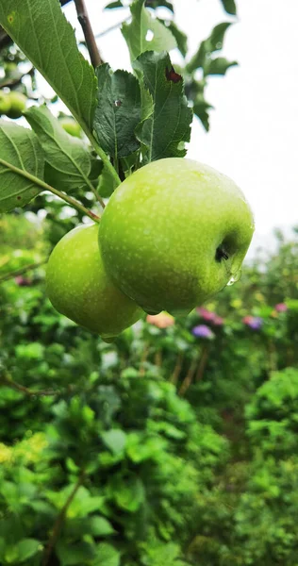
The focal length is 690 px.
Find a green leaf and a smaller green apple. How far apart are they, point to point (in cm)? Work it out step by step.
Green leaf: at (164, 108), depth ≈ 31.4 cm
Smaller green apple: at (87, 286), depth ≈ 33.9 cm
Difference in the image plane ≈ 8.9 cm
Depth difference = 33.9 − 31.4 = 2.5 cm
Distance = √(difference in the image plane² + depth difference²) = √(8.9² + 2.5²) = 9.2 cm
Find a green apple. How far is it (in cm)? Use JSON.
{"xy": [174, 235], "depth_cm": 29.1}
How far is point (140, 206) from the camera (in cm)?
29.5
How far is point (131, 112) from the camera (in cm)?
32.0
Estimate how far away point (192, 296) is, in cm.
30.4
